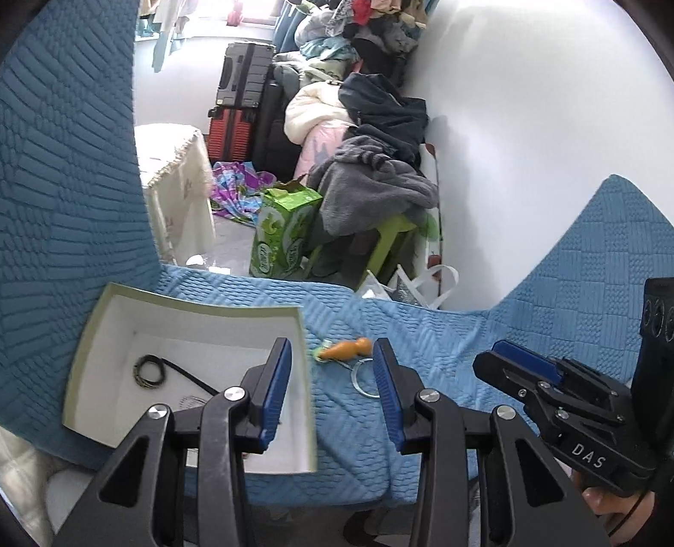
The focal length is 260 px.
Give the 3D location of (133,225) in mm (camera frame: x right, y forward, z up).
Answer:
(-271, 270, 65)

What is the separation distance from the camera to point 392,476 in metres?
0.266

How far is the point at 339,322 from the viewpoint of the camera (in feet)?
1.402

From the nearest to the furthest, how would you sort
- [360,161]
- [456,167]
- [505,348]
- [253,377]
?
[253,377], [505,348], [360,161], [456,167]

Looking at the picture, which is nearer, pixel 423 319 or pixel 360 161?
pixel 423 319

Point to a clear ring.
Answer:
(363,379)

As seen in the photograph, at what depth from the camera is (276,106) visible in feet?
3.807

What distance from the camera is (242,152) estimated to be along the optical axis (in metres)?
1.361

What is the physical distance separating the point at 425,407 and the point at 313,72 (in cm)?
142.6

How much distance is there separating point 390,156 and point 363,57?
79.2cm

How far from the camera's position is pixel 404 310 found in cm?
49.8

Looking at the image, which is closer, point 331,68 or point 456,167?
point 456,167

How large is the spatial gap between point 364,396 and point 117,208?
1.350 feet

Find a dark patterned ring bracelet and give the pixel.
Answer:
(149,371)

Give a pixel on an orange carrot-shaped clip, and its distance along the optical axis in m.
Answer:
[346, 348], 0.365 m

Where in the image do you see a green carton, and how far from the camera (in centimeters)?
(283, 236), 80.9 centimeters

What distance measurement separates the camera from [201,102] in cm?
154.2

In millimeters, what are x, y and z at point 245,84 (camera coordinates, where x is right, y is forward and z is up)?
(-481, 1077, 1013)

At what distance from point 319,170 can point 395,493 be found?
905mm

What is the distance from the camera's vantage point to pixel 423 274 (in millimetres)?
760

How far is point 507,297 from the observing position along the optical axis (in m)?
0.537
